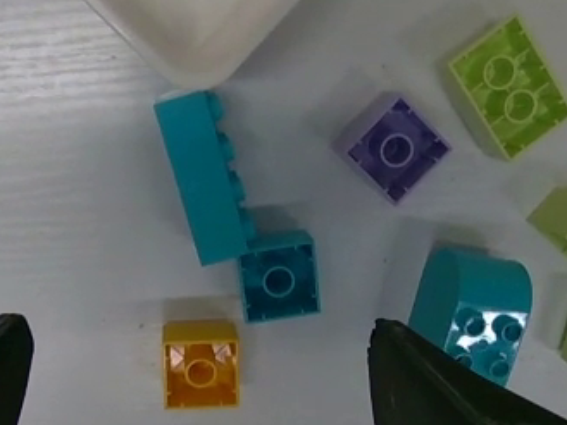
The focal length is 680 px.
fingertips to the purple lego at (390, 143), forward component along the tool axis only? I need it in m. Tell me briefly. Approximately 0.119 metres.
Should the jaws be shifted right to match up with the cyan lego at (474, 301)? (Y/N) Y.
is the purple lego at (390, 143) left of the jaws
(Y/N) N.
